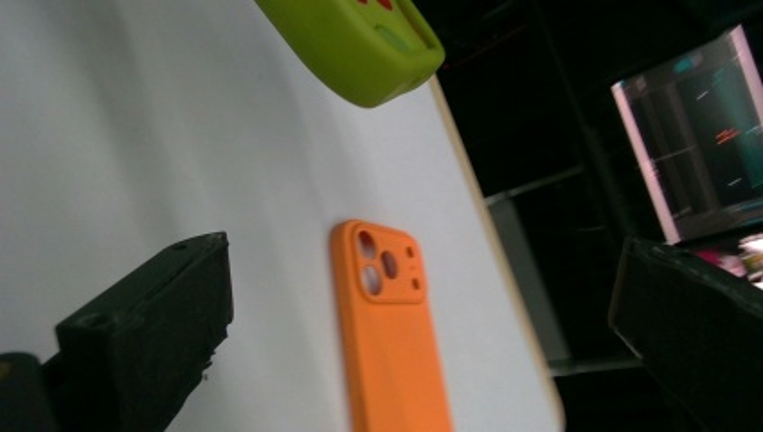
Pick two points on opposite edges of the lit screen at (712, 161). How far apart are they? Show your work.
Real span ≈ 56.6 cm
Edge pixels: (676, 58), (736, 228)
Apparent span = √((736 − 676)² + (228 − 58)²) = 180 px
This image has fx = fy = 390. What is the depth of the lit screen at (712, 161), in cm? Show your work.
Depth = focal length × real span / apparent span = 390 × 56.6 / 180 = 122.6 cm
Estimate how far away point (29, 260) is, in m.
0.109
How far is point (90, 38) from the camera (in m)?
0.142
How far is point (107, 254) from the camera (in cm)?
12.5
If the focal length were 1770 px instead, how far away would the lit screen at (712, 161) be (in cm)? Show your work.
Depth = focal length × real span / apparent span = 1770 × 56.6 / 180 = 556.6 cm
